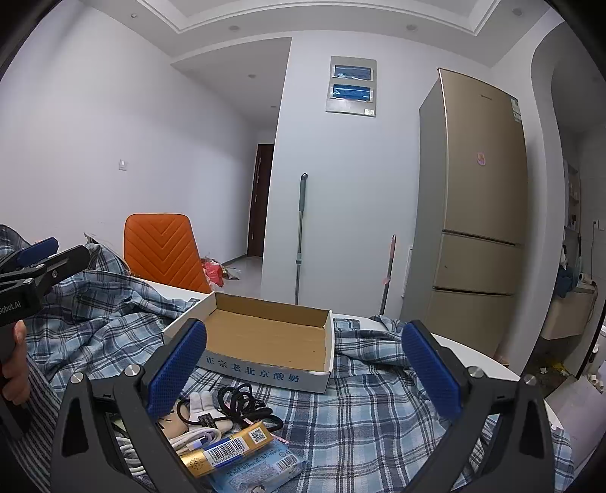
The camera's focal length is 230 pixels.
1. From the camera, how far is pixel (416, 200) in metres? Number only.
1.31
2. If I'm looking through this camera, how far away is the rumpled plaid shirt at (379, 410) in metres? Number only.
0.23
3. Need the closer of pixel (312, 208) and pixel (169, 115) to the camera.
pixel (312, 208)
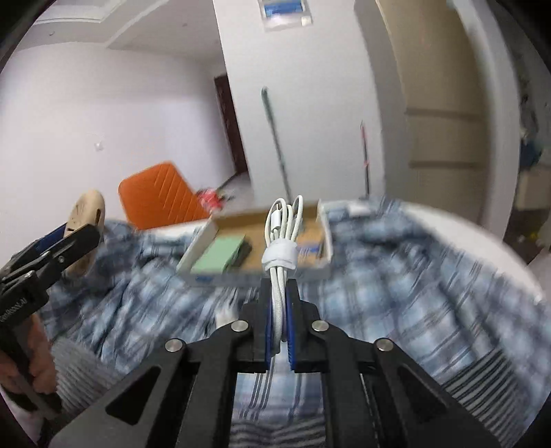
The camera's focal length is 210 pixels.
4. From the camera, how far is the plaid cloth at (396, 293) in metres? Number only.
0.24
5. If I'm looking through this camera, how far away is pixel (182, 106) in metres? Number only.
2.53
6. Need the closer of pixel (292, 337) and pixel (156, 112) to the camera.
pixel (292, 337)
